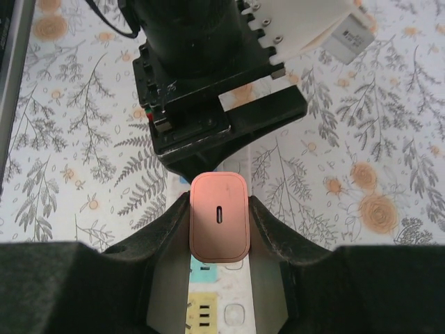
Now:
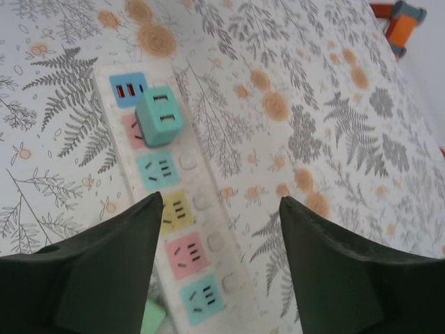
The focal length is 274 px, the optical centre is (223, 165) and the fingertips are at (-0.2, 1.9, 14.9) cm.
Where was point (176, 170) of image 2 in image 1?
[216, 266]
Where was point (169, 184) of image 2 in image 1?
[203, 280]
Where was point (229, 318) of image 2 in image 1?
out of view
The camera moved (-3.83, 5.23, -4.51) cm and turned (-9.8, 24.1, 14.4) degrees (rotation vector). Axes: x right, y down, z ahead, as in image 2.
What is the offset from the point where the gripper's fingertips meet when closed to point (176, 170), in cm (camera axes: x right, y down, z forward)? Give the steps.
Match in image 1: (216, 266)
Lens distortion: small
Corrected for the turn = (216, 266) rotated by (9.8, -24.1, -14.4) degrees = (118, 235)
Parallax in y = 235 − 170 = 65 px
Pixels from centre = 235 − 165 = 70 px
Depth = (focal length × move down − pixels from centre × move ahead) ÷ parallax = (274 × 5.23 − 70 × (-4.51)) ÷ 65 = (1433.02 − (-315.7)) ÷ 65 = 1748.72 ÷ 65 = 26.9 cm
Right of the camera = (x − centre x) × depth ÷ focal length = (176 − 223) × 26.9 ÷ 274 = -4.6 cm
Down from the camera = (y − centre y) × depth ÷ focal length = (170 − 165) × 26.9 ÷ 274 = 0.5 cm
Offset = (right, down, depth) − fingertips = (-4.6, 0.5, 26.9) − (-0.2, 1.9, 14.9) = (-4.4, -1.4, 12.0) cm
Between the fingers? no
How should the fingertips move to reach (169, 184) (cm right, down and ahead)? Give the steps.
Match in image 1: (203, 280)
Lens distortion: small
Corrected for the turn = (203, 280) rotated by (9.8, -24.1, -14.4) degrees = (109, 253)
Parallax in y = 253 − 184 = 69 px
Pixels from centre = 253 − 165 = 88 px
Depth = (focal length × move down − pixels from centre × move ahead) ÷ parallax = (274 × 5.23 − 88 × (-4.51)) ÷ 69 = (1433.02 − (-396.88)) ÷ 69 = 1829.9 ÷ 69 = 26.5 cm
Right of the camera = (x − centre x) × depth ÷ focal length = (169 − 223) × 26.5 ÷ 274 = -5.2 cm
Down from the camera = (y − centre y) × depth ÷ focal length = (184 − 165) × 26.5 ÷ 274 = 1.8 cm
Offset = (right, down, depth) − fingertips = (-5.2, 1.8, 26.5) − (-0.2, 1.9, 14.9) = (-5.0, -0.1, 11.6) cm
Between the fingers? no
